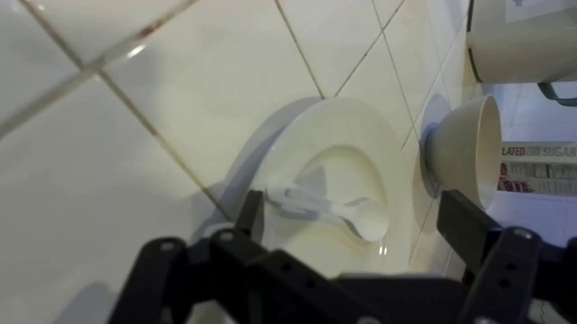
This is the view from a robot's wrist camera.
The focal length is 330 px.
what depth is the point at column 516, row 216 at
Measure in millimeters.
about 611 mm

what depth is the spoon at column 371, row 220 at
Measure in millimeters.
about 262 mm

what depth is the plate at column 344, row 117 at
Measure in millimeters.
about 228 mm

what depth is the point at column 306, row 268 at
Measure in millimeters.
about 91 mm

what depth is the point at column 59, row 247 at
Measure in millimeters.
about 121 mm

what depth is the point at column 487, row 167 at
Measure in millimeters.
about 416 mm

